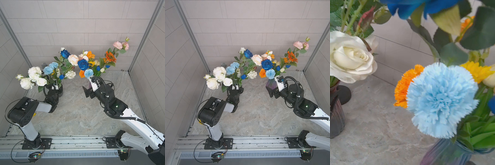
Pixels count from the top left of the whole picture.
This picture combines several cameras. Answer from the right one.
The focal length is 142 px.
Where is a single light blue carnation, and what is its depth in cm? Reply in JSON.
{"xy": [440, 98], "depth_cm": 13.0}
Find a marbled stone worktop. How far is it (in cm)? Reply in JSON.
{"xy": [370, 149], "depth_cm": 45.6}
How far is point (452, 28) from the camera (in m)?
0.101
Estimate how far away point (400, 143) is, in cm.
47.9
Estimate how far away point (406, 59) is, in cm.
62.9
